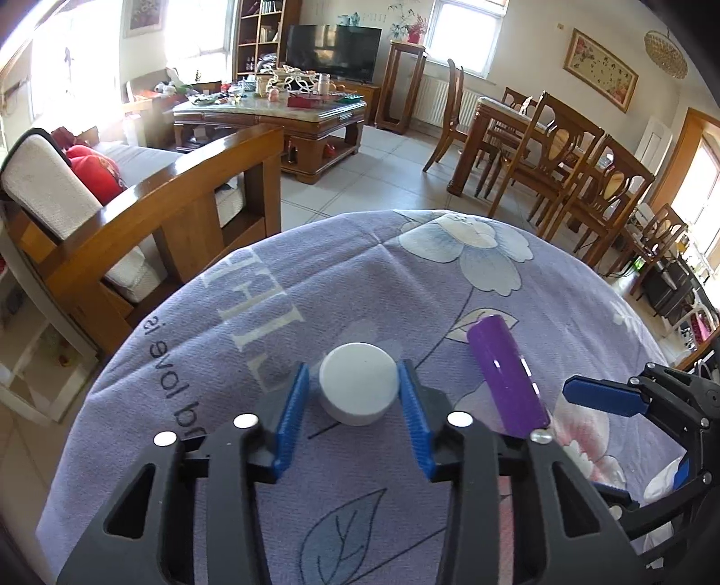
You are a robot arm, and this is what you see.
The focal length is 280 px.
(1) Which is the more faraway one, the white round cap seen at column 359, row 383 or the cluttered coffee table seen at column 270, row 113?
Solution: The cluttered coffee table
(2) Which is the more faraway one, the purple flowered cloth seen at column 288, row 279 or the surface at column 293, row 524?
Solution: The purple flowered cloth seen at column 288, row 279
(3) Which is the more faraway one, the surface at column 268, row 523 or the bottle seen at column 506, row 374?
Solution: The bottle seen at column 506, row 374
